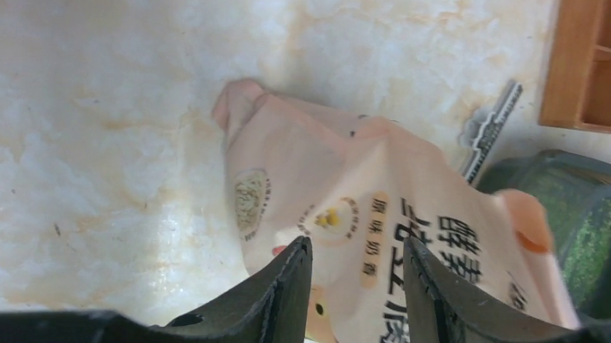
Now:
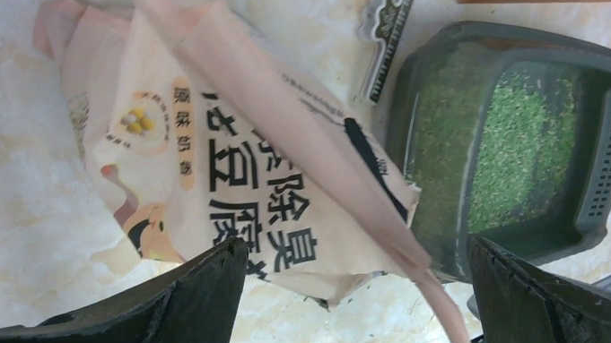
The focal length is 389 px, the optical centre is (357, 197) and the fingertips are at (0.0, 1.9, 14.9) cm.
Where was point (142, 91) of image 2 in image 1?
[346, 196]
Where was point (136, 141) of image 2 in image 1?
[317, 231]
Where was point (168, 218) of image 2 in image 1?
[330, 305]
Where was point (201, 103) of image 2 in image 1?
[394, 216]
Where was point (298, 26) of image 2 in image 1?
[416, 126]
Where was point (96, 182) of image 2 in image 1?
[256, 251]
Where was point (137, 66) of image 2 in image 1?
[356, 179]
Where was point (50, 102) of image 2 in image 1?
[208, 165]
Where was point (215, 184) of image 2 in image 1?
[393, 287]
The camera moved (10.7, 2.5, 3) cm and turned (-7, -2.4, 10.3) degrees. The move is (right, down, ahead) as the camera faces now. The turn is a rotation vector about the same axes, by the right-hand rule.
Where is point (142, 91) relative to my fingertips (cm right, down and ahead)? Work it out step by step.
Same point in image 1: (346, 196)
Lens distortion: small
With the camera's turn undone = (346, 196) rotated by (7, 2.4, -10.3) degrees = (358, 149)
Shift in x = 358 - 142 = 216 px
Pixels from centre = 358 - 357 = 1 px
Depth = (focal length * move right - pixels from centre * move ahead) / shift = (389 * 10.7 - 1 * 3) / 216 = (4162.3 - 3) / 216 = 4159.3 / 216 = 19.3 cm
Right of the camera = (x - centre x) * depth / focal length = (142 - 357) * 19.3 / 389 = -10.7 cm
Down from the camera = (y - centre y) * depth / focal length = (91 - 197) * 19.3 / 389 = -5.3 cm
Offset = (right, down, depth) - fingertips = (-10.7, -5.3, 19.3) - (0.0, 1.9, 14.9) = (-10.7, -7.2, 4.4) cm
Between the fingers? no
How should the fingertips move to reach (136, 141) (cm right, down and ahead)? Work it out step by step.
Same point in image 1: (317, 231)
Lens distortion: small
With the camera's turn undone = (317, 231) rotated by (7, 2.4, -10.3) degrees = (336, 189)
Shift in x = 336 - 136 = 200 px
Pixels from centre = 336 - 357 = -21 px
Depth = (focal length * move right - pixels from centre * move ahead) / shift = (389 * 10.7 - (-21) * 3) / 200 = (4162.3 - (-63)) / 200 = 4225.3 / 200 = 21.1 cm
Right of the camera = (x - centre x) * depth / focal length = (136 - 357) * 21.1 / 389 = -12.0 cm
Down from the camera = (y - centre y) * depth / focal length = (141 - 197) * 21.1 / 389 = -3.0 cm
Offset = (right, down, depth) - fingertips = (-12.0, -3.0, 21.1) - (0.0, 1.9, 14.9) = (-12.0, -4.9, 6.2) cm
Between the fingers? no
